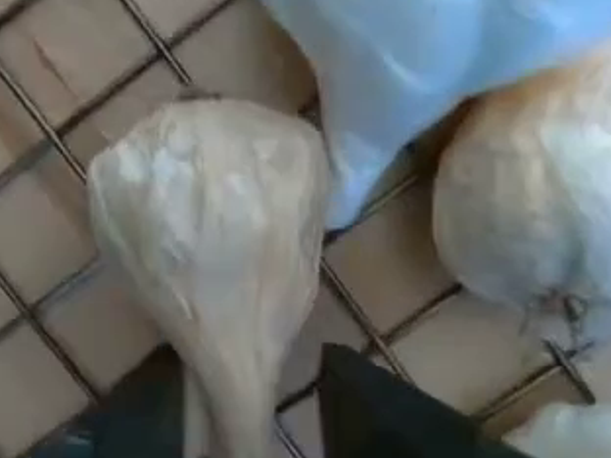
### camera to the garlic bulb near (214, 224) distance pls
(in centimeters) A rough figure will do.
around 9 cm

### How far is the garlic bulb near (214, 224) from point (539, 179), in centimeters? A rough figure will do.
around 5 cm

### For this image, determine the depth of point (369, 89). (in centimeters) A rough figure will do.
around 9 cm

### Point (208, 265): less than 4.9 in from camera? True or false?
true

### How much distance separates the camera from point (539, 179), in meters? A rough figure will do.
around 0.09 m

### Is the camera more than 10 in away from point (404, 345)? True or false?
false

